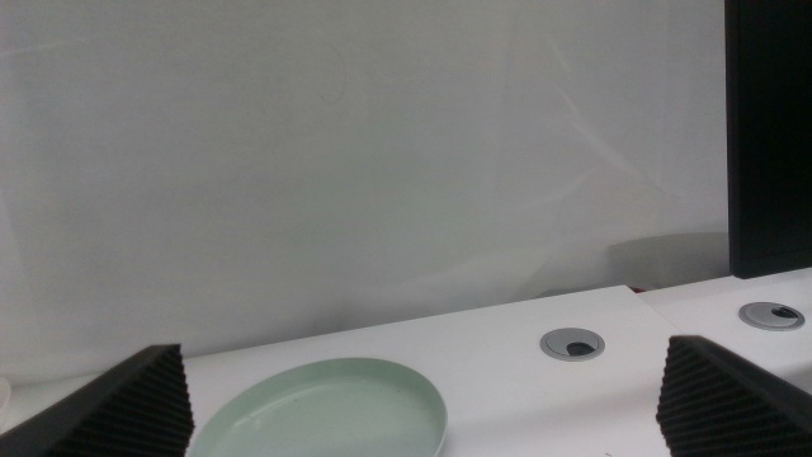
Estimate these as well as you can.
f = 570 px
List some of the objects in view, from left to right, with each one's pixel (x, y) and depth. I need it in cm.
1. light green plate: [348, 406]; 46.9 cm
2. black monitor: [768, 42]; 38.1 cm

